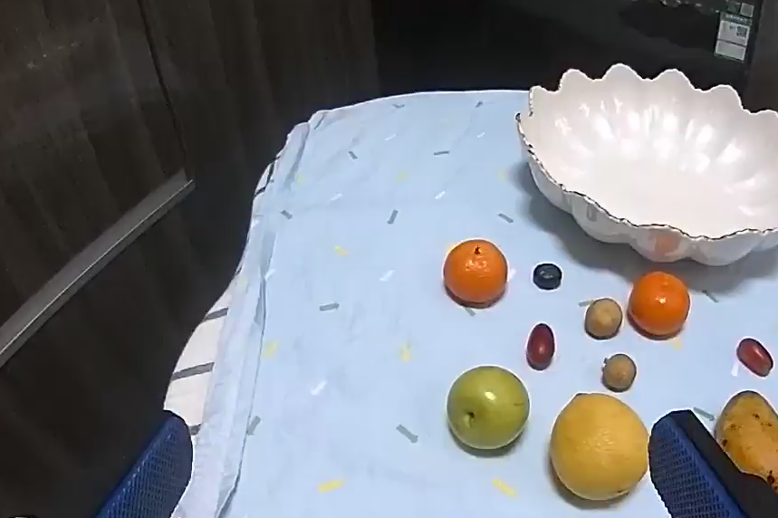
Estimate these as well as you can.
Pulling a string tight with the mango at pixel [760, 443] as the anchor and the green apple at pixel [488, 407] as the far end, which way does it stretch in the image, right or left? left
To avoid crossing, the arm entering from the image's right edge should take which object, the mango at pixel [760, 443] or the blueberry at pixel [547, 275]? the mango
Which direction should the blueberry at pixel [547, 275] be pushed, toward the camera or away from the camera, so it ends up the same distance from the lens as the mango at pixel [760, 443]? toward the camera
